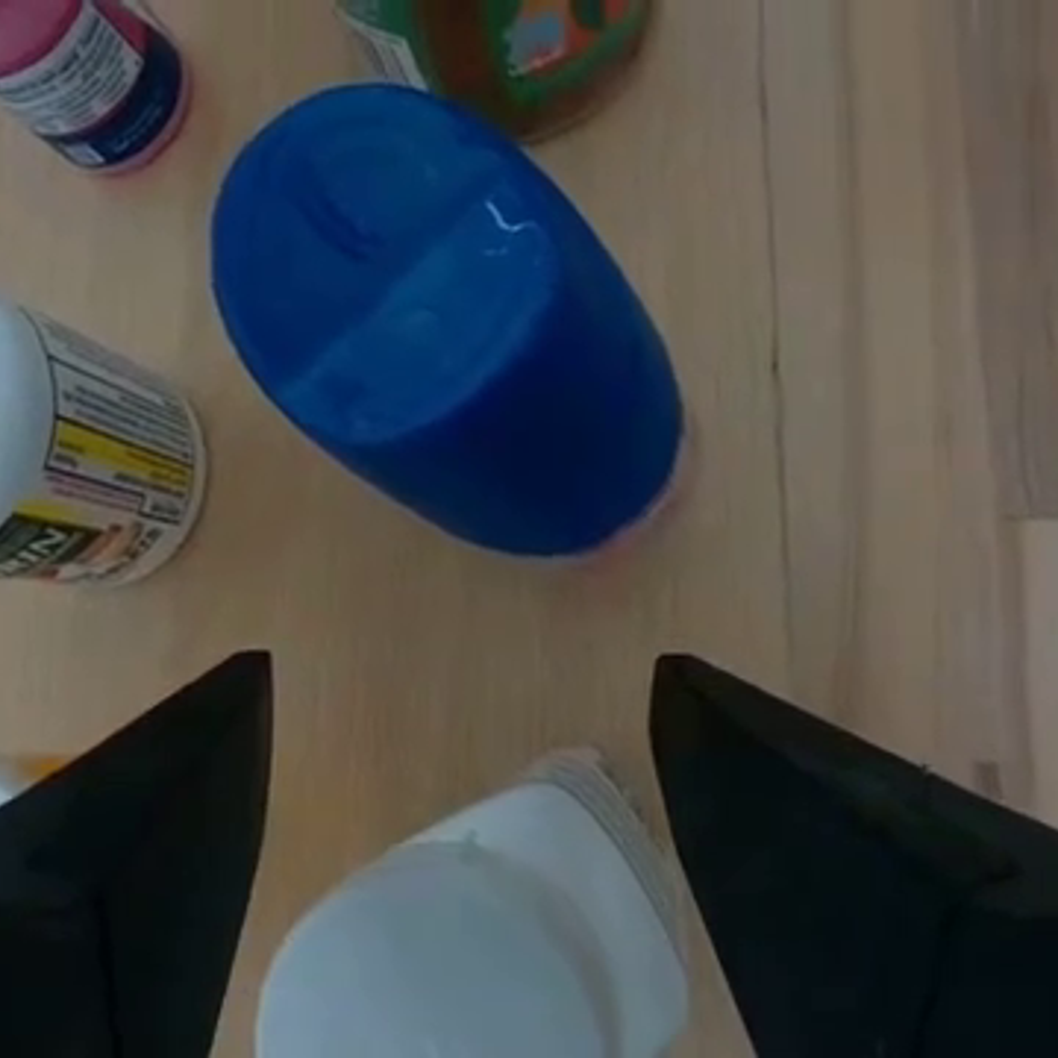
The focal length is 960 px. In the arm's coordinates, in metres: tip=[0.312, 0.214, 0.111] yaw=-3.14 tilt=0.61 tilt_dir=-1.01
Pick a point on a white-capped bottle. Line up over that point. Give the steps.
White-capped bottle: pixel (462, 947)
Where the gripper would land: (590, 698)
Offset right in the image ≈ -0.001 m
Offset up in the image ≈ -0.025 m
Image right, in the arm's axes = (cos(yaw), sin(yaw)) = (cos(-3.14), sin(-3.14)) = (-1.000, -0.002)
Image up, in the arm's axes = (-sin(yaw), cos(yaw)) = (0.002, -1.000)
Move = offset right × image right + offset up × image up = -0.001 × (-1.000, -0.002) + (-0.025) × (0.002, -1.000) = (0.001, 0.025) m
Goal = tip + move = (0.312, 0.214) + (0.001, 0.025) = (0.313, 0.239) m
Distance to move = √(0.001² + 0.025²) = 0.025 m
Lined up before the move (within 0.02 m)? 0.025 ≥ 0.02, so no
